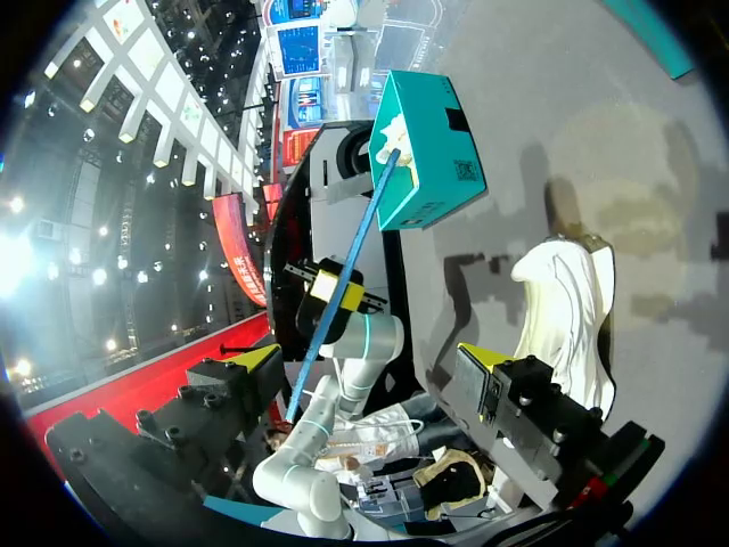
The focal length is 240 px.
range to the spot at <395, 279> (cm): 277.0
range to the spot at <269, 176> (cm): 651.7
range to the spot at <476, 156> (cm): 40.0
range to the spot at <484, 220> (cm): 42.6
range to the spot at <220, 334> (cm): 568.6
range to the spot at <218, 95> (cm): 544.9
